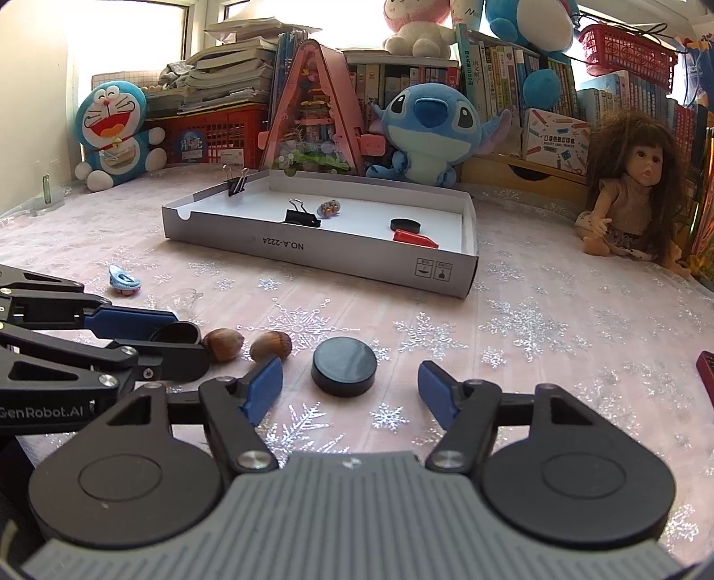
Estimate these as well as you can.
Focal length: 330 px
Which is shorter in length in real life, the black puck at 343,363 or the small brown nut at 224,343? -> the small brown nut
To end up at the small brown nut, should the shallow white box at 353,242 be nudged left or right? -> left
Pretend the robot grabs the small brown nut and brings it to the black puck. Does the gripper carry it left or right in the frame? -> right
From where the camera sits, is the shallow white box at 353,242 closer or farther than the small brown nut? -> farther
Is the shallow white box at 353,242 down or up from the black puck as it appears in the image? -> up
